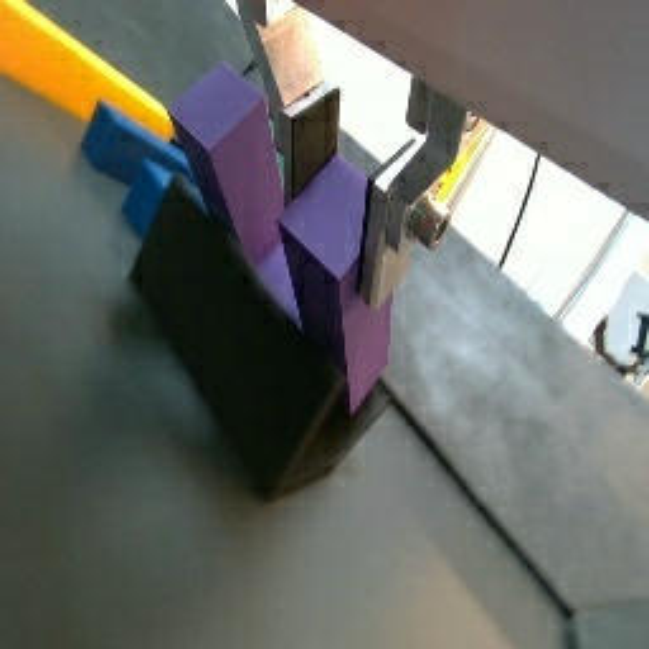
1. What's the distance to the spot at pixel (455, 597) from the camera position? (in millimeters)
Estimated at 205 millimeters.
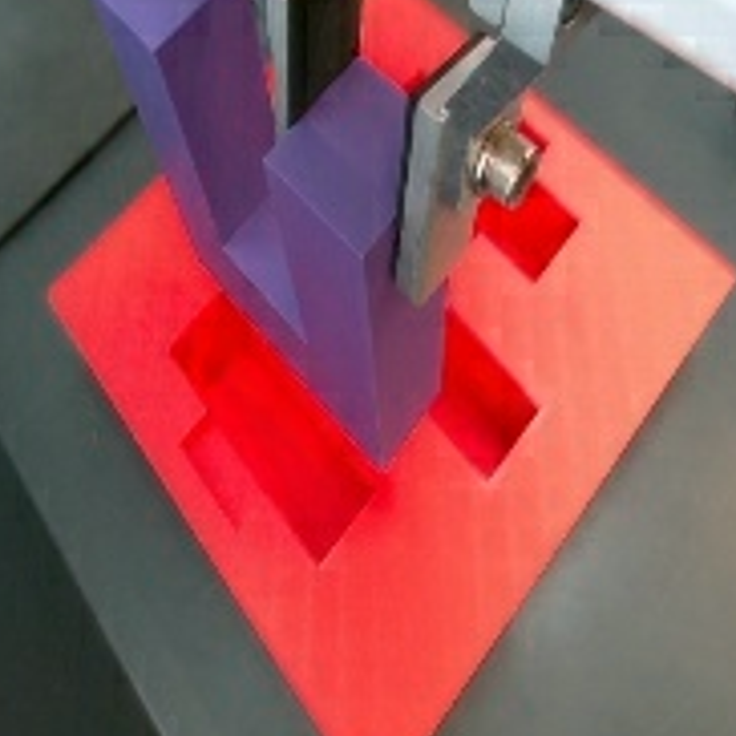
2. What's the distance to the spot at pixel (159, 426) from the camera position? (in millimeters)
Estimated at 276 millimeters.
